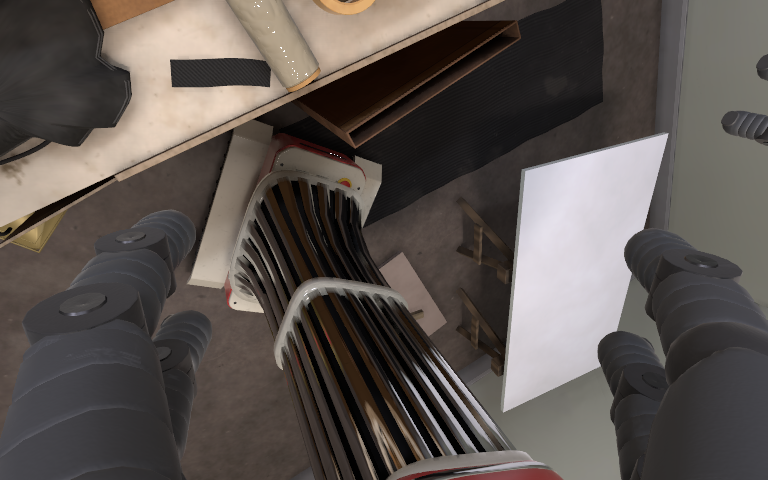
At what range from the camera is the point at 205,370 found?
1.558 meters

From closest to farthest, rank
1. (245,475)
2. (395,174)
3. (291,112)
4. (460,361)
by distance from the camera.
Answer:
1. (291,112)
2. (395,174)
3. (245,475)
4. (460,361)

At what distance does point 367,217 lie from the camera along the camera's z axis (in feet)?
5.080

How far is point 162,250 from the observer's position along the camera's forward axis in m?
0.105

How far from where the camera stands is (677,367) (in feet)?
0.241

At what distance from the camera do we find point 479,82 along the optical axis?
58.68 inches

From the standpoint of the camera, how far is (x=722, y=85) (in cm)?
163.3

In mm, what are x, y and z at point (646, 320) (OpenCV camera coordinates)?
(1335, 409, 2085)

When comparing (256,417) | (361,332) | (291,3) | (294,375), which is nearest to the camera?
(291,3)

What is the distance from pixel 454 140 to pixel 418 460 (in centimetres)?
127.2

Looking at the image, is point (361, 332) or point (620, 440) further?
point (361, 332)

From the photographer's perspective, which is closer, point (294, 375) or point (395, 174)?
point (294, 375)

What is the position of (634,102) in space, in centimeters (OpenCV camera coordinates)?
(113.0, -62.0, 185.0)

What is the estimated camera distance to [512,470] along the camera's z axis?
49.6 centimetres

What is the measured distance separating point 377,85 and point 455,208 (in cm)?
91.0

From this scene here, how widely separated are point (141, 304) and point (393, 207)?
59.20 inches

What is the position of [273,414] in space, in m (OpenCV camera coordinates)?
(-0.484, 0.764, 1.794)

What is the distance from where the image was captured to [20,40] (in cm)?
39.6

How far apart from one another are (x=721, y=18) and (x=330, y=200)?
161.9 cm

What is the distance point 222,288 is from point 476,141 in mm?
1092

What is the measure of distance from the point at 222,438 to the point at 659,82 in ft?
8.113

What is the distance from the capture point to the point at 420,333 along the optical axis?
2.512 ft
